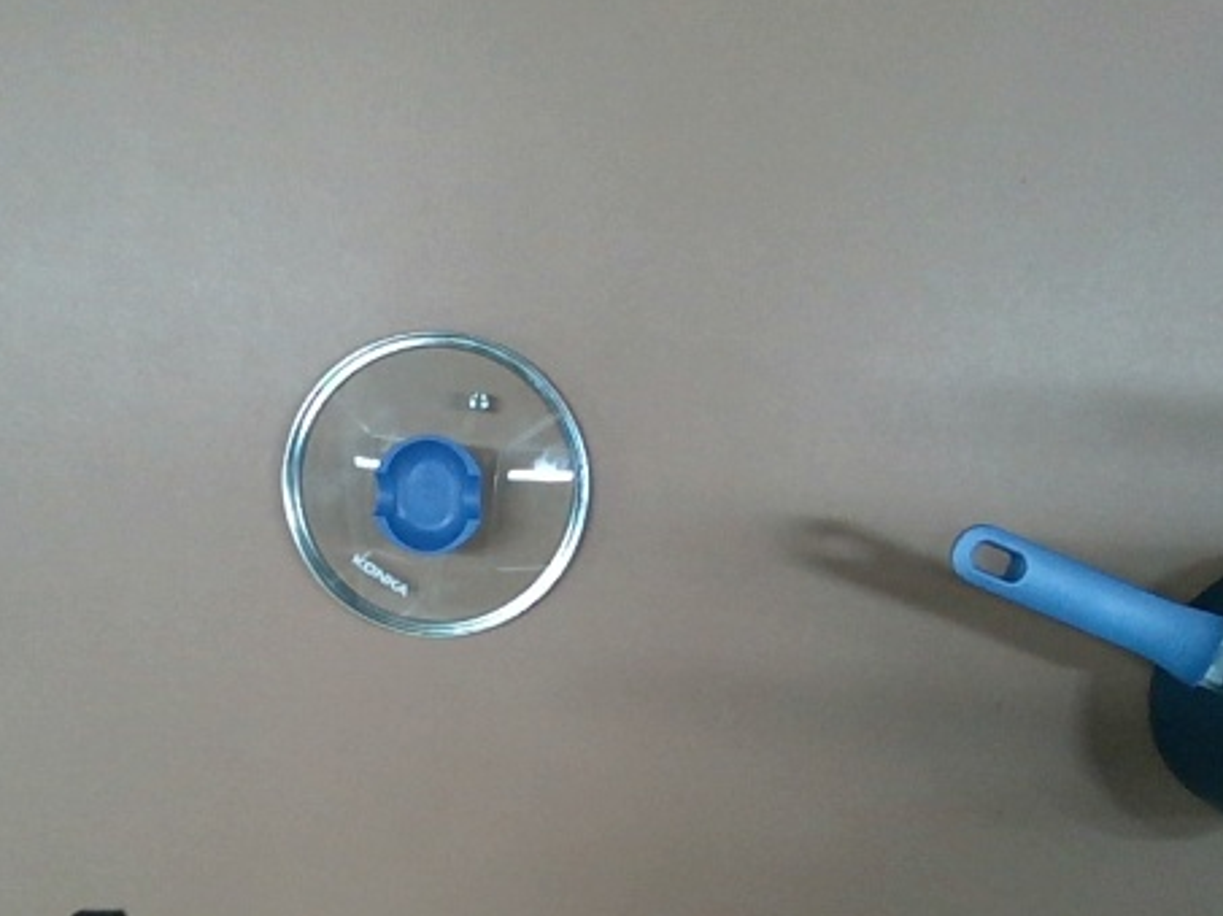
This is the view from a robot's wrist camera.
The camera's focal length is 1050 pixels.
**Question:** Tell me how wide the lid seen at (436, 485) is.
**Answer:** Roughly 17 centimeters.

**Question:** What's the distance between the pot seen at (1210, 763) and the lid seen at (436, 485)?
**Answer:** About 44 centimeters.

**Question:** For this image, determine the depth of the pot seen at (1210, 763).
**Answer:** About 56 centimeters.

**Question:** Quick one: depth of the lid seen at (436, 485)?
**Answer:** 54 centimeters or so.

